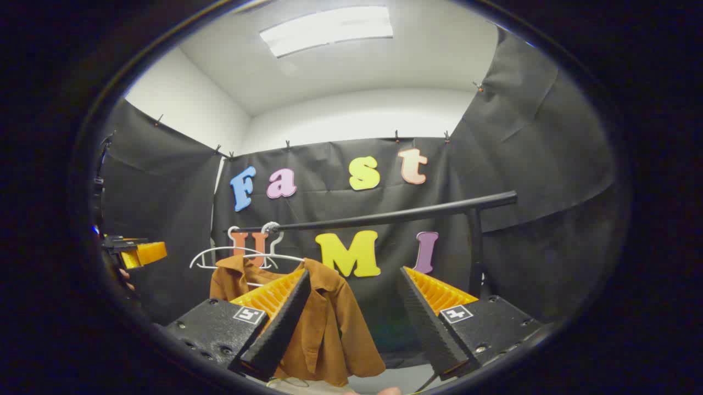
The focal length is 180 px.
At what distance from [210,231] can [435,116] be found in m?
2.528

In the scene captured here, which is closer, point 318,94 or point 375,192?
point 375,192

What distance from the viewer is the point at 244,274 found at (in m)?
0.333

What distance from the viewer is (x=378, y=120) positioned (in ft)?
5.848

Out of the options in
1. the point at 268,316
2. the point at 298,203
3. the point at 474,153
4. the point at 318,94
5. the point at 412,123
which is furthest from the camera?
the point at 318,94

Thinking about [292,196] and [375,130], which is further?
[375,130]

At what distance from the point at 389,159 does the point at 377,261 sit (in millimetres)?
734

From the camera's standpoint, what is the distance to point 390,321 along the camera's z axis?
0.818 metres

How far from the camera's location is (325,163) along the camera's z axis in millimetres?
1155

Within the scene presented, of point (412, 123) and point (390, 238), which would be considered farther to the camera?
point (412, 123)

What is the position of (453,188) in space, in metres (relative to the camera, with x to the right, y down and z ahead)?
(0.629, -0.090, 0.976)

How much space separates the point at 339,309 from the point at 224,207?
1.126 m

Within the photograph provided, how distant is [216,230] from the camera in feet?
3.097

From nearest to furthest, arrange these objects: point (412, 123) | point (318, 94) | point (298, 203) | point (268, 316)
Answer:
point (268, 316) → point (298, 203) → point (412, 123) → point (318, 94)

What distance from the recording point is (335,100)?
2.018 metres

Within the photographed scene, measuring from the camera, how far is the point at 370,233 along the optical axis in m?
0.985

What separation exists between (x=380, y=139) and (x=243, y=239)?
124.1cm

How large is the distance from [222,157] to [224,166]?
163 mm

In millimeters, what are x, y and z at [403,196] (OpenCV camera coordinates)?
(307, -34, 1028)

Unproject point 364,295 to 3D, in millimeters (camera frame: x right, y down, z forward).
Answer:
(69, 609, 877)

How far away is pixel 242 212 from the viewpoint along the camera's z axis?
1.033 metres

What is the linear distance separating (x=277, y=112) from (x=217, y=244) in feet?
7.071

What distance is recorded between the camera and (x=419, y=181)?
3.410ft
